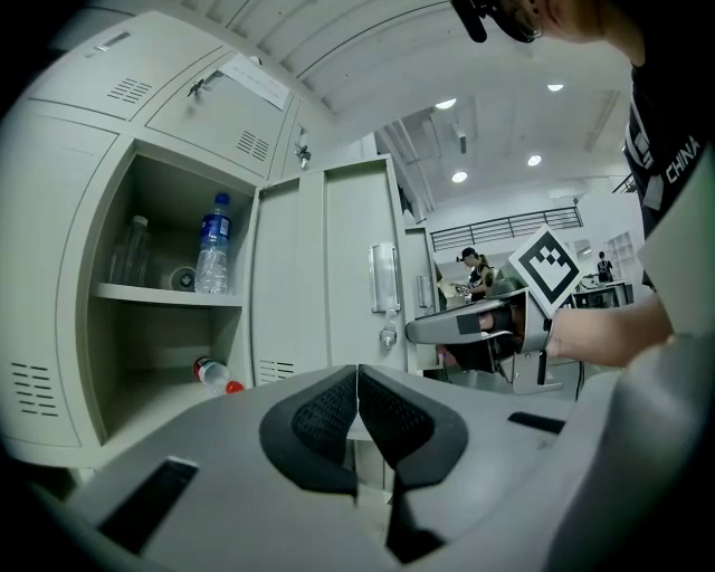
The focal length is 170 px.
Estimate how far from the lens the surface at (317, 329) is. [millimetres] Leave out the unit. 222
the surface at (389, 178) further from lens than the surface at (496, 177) no
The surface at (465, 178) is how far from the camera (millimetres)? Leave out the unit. 4830
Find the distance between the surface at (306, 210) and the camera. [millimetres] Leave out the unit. 251
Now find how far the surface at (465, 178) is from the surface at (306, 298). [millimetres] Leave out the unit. 7101
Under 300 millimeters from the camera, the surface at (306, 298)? yes
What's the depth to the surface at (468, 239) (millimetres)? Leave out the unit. 5611
